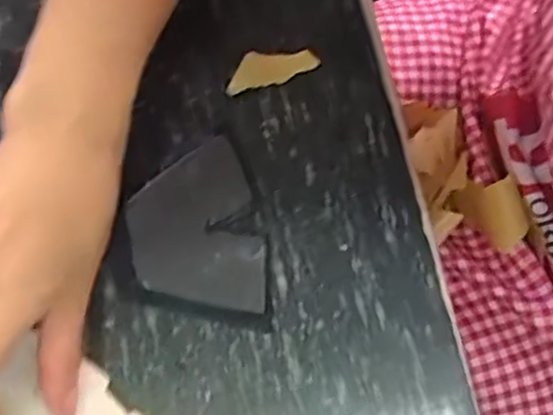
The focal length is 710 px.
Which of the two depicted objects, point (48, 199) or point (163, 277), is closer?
point (48, 199)

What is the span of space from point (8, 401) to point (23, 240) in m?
0.096

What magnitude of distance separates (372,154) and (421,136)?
0.137 m

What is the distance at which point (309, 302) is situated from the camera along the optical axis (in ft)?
1.101

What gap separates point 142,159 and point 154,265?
0.054 meters

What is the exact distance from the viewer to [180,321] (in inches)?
13.01

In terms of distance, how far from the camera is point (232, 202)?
0.342 meters

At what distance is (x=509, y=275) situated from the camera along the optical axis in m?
0.449

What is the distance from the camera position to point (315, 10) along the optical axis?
0.365m

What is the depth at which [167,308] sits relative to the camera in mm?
331

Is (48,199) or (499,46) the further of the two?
(499,46)

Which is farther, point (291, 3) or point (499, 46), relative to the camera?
point (499, 46)

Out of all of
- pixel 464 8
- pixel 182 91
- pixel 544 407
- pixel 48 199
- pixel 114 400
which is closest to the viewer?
pixel 48 199

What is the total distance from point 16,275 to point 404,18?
33.4 centimetres

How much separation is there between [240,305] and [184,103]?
0.342 feet

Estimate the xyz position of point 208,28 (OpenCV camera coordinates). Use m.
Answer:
(-0.035, -0.092, 0.360)

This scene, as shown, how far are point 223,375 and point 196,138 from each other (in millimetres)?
113

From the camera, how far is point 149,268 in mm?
333

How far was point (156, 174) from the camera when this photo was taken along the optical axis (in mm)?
343

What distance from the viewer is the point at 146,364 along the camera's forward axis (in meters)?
0.328

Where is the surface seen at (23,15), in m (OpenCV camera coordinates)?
(-0.132, -0.100, 0.359)

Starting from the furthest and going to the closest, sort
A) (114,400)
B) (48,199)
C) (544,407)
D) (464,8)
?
1. (464,8)
2. (544,407)
3. (114,400)
4. (48,199)

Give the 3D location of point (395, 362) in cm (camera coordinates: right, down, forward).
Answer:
(5.3, 6.9, 33.1)
